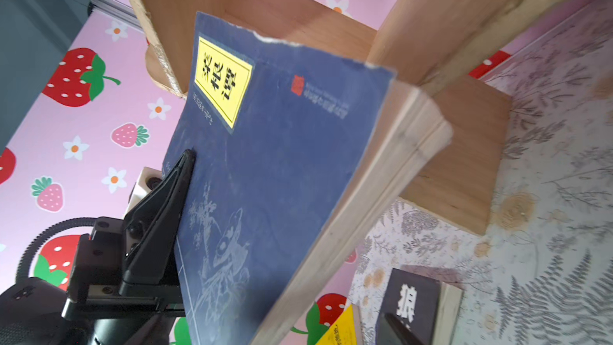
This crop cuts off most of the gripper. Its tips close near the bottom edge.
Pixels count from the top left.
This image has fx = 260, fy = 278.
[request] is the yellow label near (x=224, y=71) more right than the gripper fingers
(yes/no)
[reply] no
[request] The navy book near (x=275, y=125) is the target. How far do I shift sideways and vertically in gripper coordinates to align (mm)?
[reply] right: 2 and up: 60
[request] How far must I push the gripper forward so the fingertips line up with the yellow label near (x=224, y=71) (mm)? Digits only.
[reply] 98
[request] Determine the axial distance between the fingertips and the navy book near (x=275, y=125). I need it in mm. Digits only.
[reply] 38
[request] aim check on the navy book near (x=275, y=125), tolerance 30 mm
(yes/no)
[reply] no
